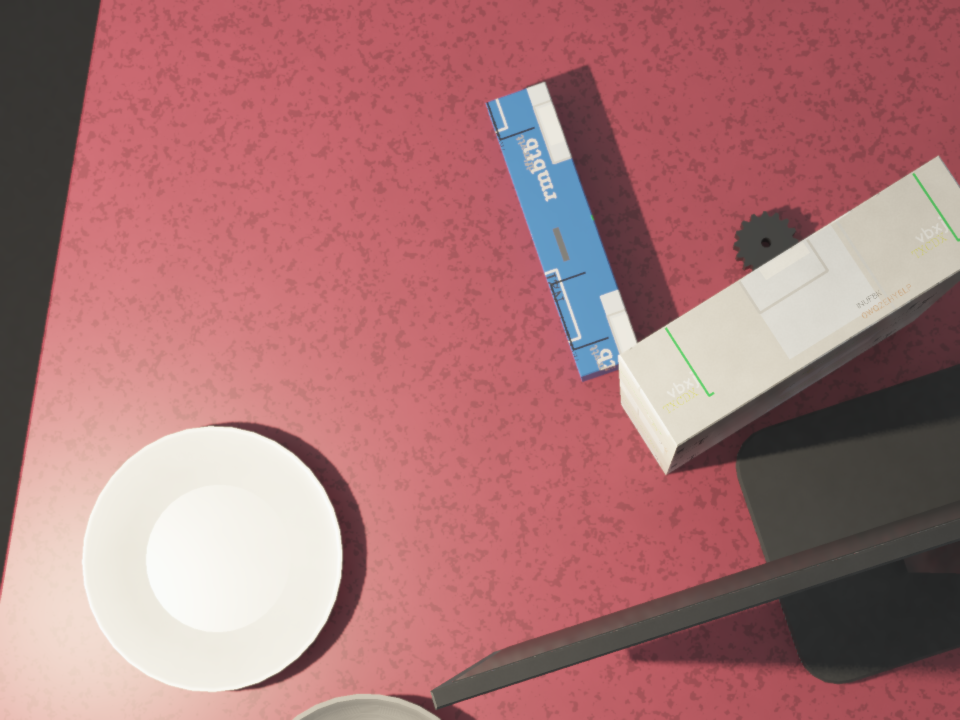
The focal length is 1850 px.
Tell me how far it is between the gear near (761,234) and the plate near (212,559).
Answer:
417 mm
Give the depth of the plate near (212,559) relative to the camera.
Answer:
1215 mm
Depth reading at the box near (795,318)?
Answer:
921 mm
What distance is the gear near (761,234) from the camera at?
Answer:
1198 mm
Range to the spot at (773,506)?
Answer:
1183 mm
